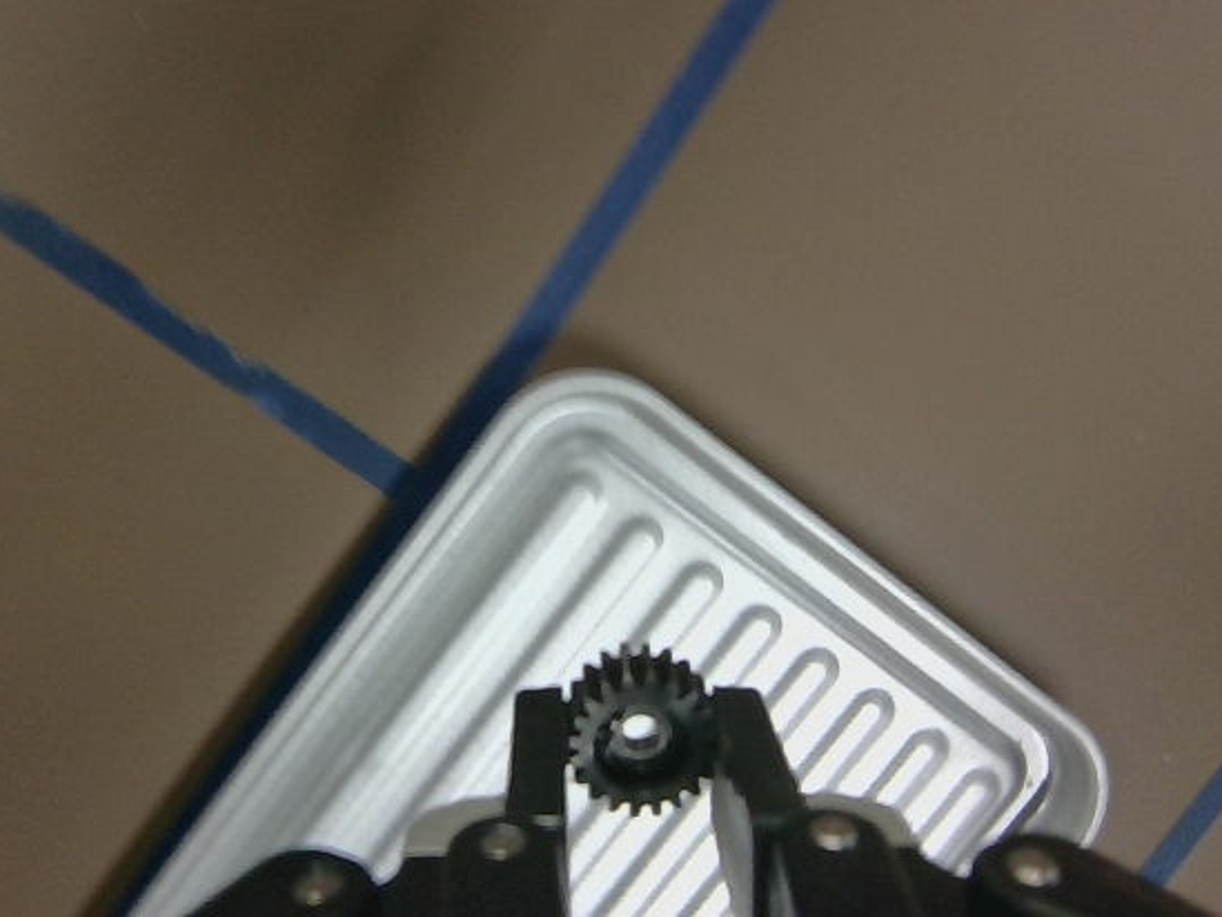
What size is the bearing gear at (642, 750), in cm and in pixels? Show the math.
Physical size: about 2.2 cm
Endpoints: (642, 648), (642, 806)
Size in the image = 806 - 648 = 158 px
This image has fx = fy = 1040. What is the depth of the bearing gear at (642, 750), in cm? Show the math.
Depth = focal length * physical size / size in the image = 1040 * 2.2 / 158 = 14.5 cm
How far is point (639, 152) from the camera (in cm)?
25.0
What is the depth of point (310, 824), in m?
0.27
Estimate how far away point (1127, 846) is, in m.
0.29
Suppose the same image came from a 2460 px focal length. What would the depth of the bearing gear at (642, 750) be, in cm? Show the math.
Depth = focal length * physical size / size in the image = 2460 * 2.2 / 158 = 34.3 cm
